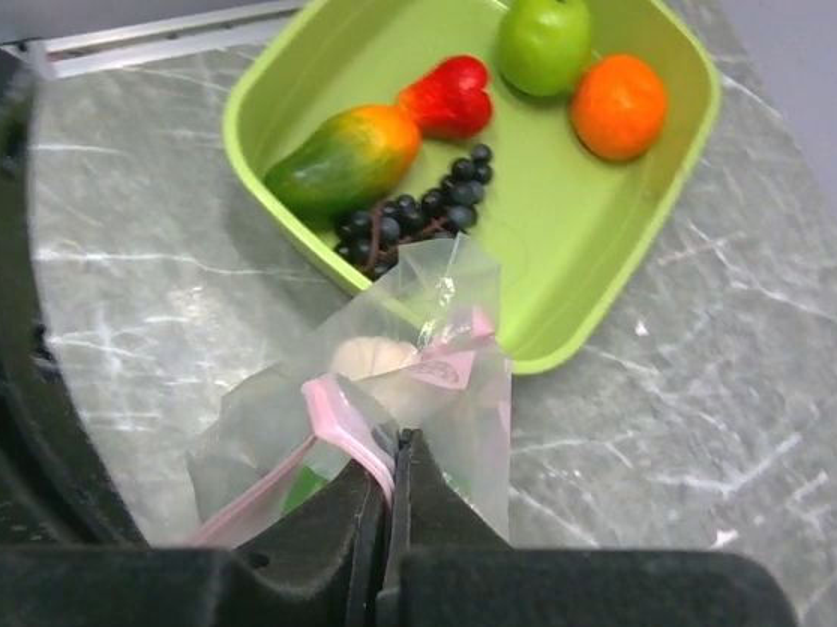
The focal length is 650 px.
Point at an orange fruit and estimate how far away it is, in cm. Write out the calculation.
Pixel: (620, 96)
Endpoints: (588, 147), (651, 69)
Size in the image = sqrt((651 - 588)^2 + (147 - 69)^2) = 100 px
Physical size ≈ 7.8 cm
Depth = focal length * physical size / size in the image = 650 * 7.8 / 100 = 50.7 cm
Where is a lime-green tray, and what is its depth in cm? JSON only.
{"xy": [576, 209], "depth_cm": 54.4}
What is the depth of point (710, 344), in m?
0.555
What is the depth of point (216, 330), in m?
0.441
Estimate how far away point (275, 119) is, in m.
0.463
